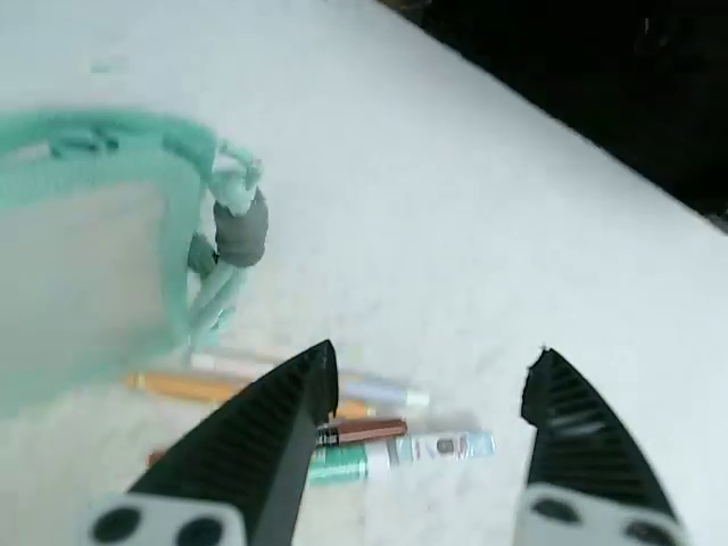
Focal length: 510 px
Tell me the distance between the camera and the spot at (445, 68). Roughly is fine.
Depth: 429 millimeters.

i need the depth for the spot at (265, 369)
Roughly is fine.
The depth is 307 millimeters.

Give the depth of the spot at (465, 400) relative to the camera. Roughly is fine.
Estimated at 326 millimeters.

